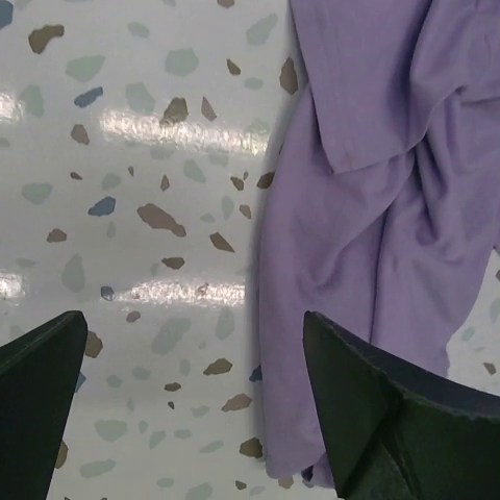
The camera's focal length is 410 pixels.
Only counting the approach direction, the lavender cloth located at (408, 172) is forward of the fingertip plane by 5 in.
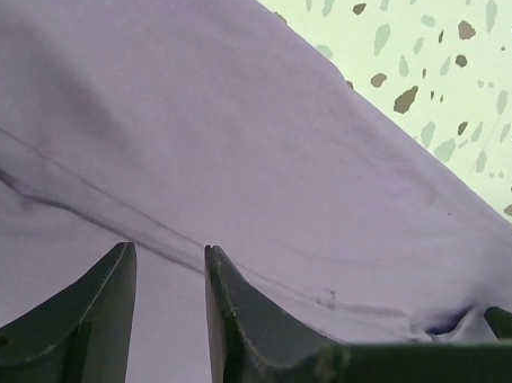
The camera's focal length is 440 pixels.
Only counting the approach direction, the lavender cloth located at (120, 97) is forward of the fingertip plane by 3 in.
